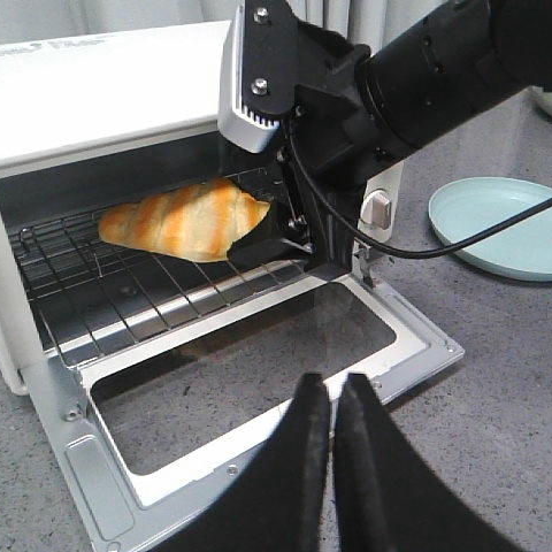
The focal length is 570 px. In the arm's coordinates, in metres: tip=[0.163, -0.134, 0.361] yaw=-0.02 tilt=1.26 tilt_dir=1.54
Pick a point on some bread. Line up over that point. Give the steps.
Bread: at (193, 223)
Where the gripper would land: below the image
Offset right in the image ≈ -0.093 m
Offset up in the image ≈ 0.272 m
Image right, in the arm's axes = (cos(yaw), sin(yaw)) = (cos(-0.02), sin(-0.02)) = (1.000, -0.020)
Image up, in the arm's axes = (-sin(yaw), cos(yaw)) = (0.020, 1.000)
Move = offset right × image right + offset up × image up = -0.093 × (1.000, -0.020) + 0.272 × (0.020, 1.000) = (-0.088, 0.274) m
Goal = tip + move = (0.163, -0.134) + (-0.088, 0.274) = (0.075, 0.140) m
Length of the move = √((-0.088)² + 0.274²) = 0.288 m
Lined up to begin with (within 0.02 m)? 0.288 ≥ 0.02, so no
